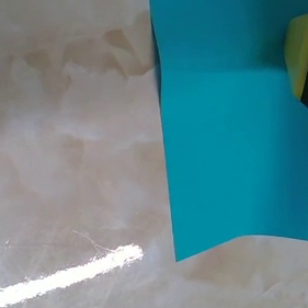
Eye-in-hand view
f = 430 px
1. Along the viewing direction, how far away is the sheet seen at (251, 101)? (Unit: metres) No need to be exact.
About 0.23 metres.
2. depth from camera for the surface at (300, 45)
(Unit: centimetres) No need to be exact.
About 19 centimetres.
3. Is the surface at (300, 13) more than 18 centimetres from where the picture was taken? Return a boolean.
True
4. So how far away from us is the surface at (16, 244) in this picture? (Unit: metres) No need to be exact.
About 0.16 metres.
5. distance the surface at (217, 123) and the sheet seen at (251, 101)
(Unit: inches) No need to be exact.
About 1 inch.
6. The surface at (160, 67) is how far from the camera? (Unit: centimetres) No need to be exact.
About 20 centimetres.
